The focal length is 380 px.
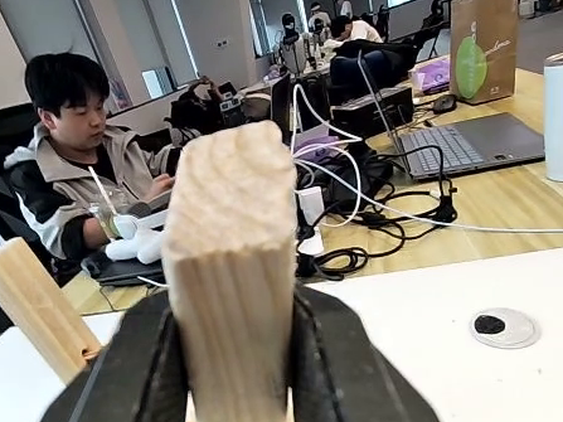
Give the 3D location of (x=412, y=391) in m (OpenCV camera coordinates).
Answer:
(0.021, 0.029, 0.061)

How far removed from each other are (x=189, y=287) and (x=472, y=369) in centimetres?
35.6

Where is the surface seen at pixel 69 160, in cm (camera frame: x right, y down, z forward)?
(-65.6, -15.7, 116.3)

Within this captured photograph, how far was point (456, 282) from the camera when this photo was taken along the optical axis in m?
0.464

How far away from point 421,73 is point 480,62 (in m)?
0.345

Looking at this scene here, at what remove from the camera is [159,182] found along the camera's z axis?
107.5 cm

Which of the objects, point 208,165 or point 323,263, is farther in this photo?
point 323,263

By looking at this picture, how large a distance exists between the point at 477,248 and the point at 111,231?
2.403 feet

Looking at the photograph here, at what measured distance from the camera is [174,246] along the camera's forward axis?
69 millimetres

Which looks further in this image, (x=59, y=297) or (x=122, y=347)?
(x=59, y=297)

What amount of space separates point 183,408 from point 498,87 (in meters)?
1.305

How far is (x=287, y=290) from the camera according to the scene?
7.3 centimetres

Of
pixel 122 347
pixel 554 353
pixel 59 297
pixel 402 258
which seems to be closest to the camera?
pixel 122 347

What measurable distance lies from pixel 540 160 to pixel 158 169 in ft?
3.552

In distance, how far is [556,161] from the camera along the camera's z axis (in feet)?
2.119

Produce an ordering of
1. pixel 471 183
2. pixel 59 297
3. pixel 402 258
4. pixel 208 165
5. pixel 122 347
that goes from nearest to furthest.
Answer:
pixel 122 347, pixel 208 165, pixel 59 297, pixel 402 258, pixel 471 183

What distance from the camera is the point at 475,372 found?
34.2 centimetres

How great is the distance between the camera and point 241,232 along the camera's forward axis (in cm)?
7.2

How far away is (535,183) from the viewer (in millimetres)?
663

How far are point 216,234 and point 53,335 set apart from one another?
23.9 centimetres

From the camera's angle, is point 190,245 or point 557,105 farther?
point 557,105

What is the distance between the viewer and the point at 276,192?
3.24 inches

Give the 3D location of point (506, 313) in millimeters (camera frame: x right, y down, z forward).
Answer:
(225, 104, 401)
